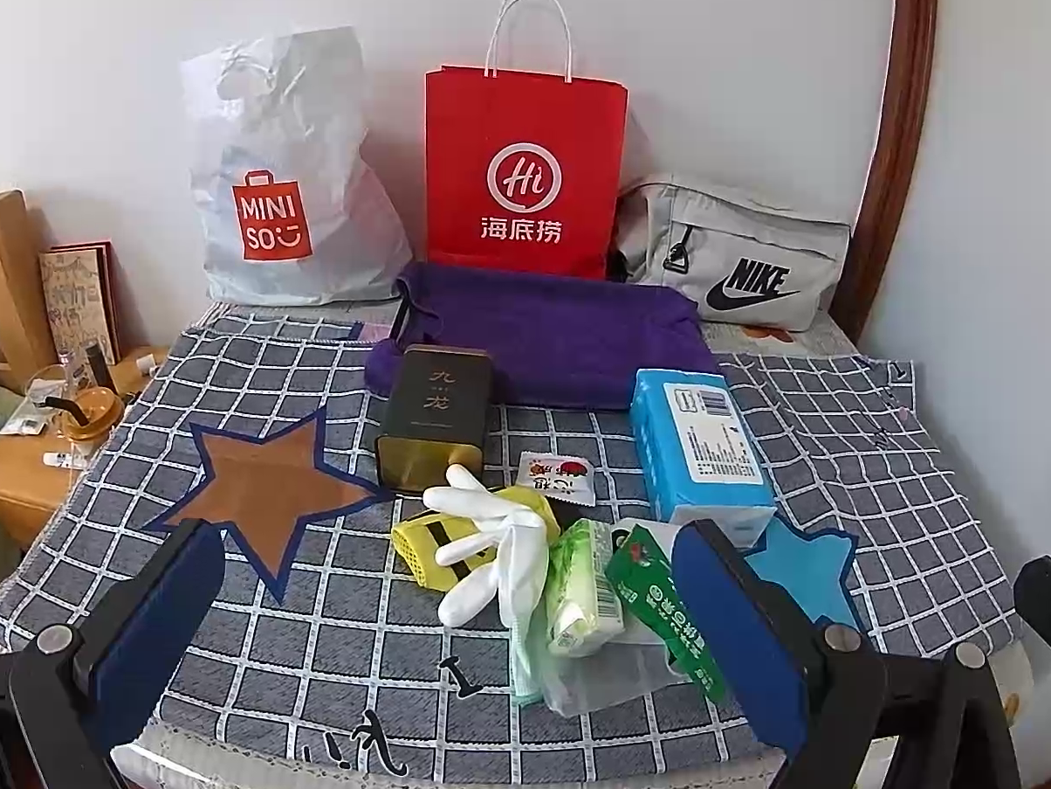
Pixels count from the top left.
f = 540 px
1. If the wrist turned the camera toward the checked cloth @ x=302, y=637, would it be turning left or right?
Left.
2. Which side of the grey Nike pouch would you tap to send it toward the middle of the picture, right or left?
Right.
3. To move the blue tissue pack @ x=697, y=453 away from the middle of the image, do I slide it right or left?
Right.
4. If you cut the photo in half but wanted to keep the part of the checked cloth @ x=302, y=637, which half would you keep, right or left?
Left.
